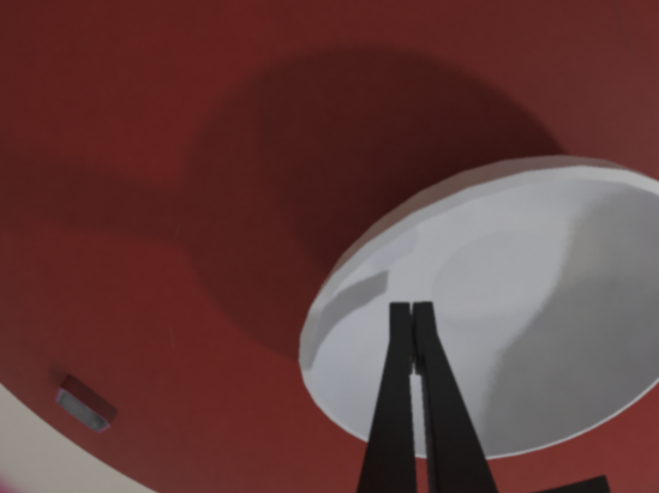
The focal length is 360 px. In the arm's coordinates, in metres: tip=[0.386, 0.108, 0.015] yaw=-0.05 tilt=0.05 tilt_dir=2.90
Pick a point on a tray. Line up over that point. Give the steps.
Tray: pixel (89, 401)
Going straight down, the gripper lands at: (409, 278)
Offset right in the picture ≈ -0.299 m
Offset up in the picture ≈ -0.184 m
Picture right, in the arm's axes = (cos(yaw), sin(yaw)) = (cos(-0.05), sin(-0.05)) = (0.999, -0.050)
Picture up, in the arm's axes = (-sin(yaw), cos(yaw)) = (0.050, 0.999)
Move = offset right * picture right + offset up * picture up = -0.299 * (0.999, -0.050) + (-0.184) * (0.050, 0.999) = (-0.308, -0.169) m
Target = tip + move = (0.386, 0.108) + (-0.308, -0.169) = (0.078, -0.061) m
Distance to move = sqrt((-0.308)^2 + (-0.169)^2) = 0.351 m
Lined up before moving (within 0.02 m)? 0.351 >= 0.02, so no
